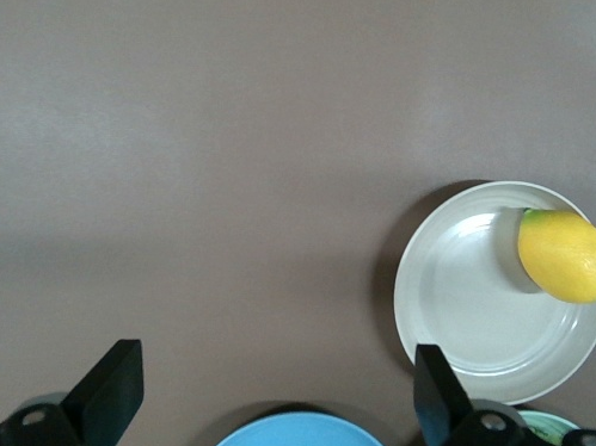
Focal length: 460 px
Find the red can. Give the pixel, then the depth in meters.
no red can in this image

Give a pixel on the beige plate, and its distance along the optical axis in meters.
(472, 304), 0.411 meters

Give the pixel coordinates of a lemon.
(565, 254)

